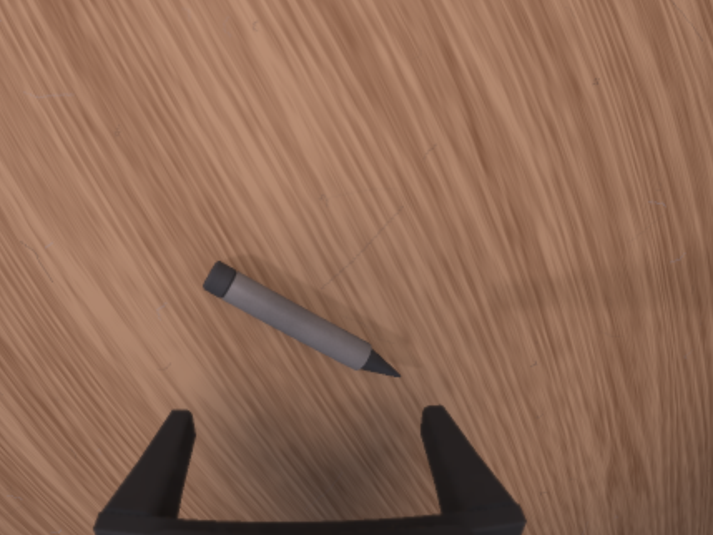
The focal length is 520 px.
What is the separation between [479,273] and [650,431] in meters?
0.157

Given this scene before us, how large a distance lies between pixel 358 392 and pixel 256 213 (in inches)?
3.54

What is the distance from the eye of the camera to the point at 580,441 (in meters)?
0.250

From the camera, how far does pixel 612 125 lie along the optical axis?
19.2 cm

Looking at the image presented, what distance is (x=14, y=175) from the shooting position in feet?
0.567

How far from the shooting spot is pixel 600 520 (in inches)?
11.05

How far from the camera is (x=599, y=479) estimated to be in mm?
265

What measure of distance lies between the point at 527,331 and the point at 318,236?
0.333 feet

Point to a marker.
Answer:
(295, 319)

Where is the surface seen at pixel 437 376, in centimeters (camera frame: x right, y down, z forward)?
(3.6, 4.8, 22.4)

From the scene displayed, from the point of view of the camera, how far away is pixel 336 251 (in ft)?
0.651

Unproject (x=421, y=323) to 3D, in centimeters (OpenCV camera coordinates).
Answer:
(2.7, 2.3, 21.4)

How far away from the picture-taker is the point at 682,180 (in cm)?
20.4

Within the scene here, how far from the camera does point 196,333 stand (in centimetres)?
20.5
